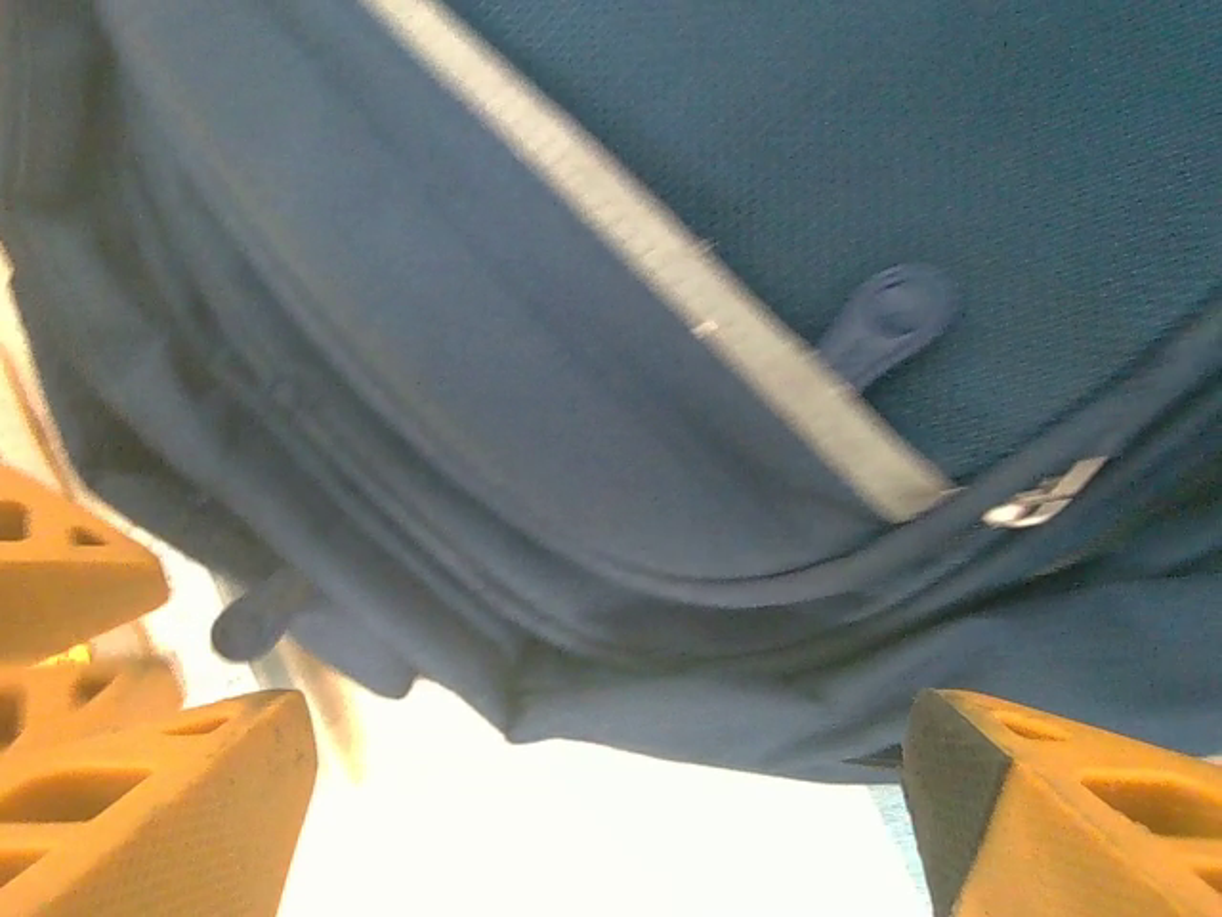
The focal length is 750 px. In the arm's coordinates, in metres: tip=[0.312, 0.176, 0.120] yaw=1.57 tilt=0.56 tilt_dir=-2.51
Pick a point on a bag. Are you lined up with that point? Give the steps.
Bag: pixel (676, 381)
Going straight down, the gripper lands at: (704, 630)
Gap right in the picture ≈ -0.001 m
Gap up in the picture ≈ 0.045 m
Picture right, in the arm's axes = (cos(yaw), sin(yaw)) = (cos(1.57), sin(1.57)) = (0.001, 1.000)
Picture up, in the arm's axes = (-sin(yaw), cos(yaw)) = (-1.000, 0.001)
Move = gap right × picture right + gap up × picture up = -0.001 × (0.001, 1.000) + 0.045 × (-1.000, 0.001) = (-0.045, -0.001) m
New position = tip + move = (0.312, 0.176) + (-0.045, -0.001) = (0.267, 0.175) m
Length of the move = √((-0.045)² + (-0.001)²) = 0.045 m
Lined up (within 0.02 m)? 0.045 ≥ 0.02, so no
